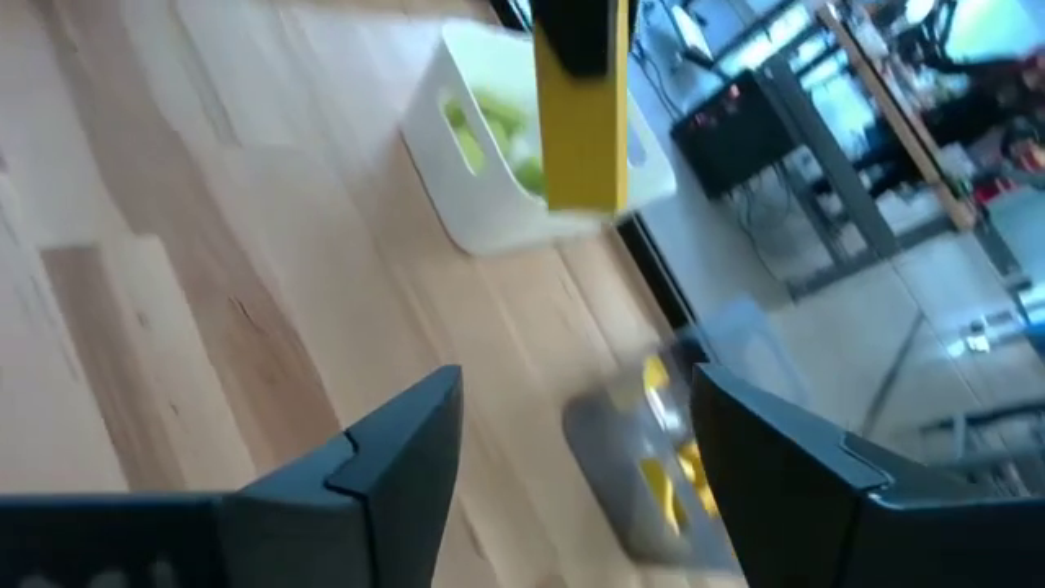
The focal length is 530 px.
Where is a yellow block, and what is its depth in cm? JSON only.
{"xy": [582, 103], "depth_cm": 15.0}
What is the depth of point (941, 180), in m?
2.390
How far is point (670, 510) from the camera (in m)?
0.310
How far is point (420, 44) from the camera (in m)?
0.446
